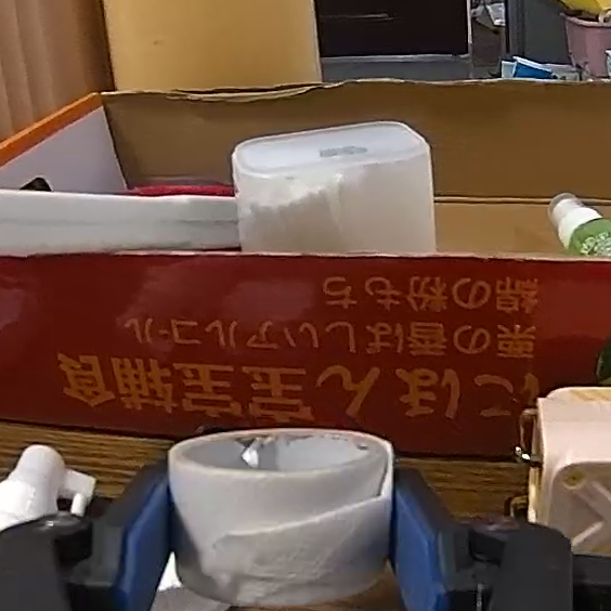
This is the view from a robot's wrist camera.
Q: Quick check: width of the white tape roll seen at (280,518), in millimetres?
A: 33 mm
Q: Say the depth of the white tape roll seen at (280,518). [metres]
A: 0.114 m
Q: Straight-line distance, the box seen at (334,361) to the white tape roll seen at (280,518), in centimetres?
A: 12.0 cm
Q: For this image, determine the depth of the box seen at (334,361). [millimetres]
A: 233 mm
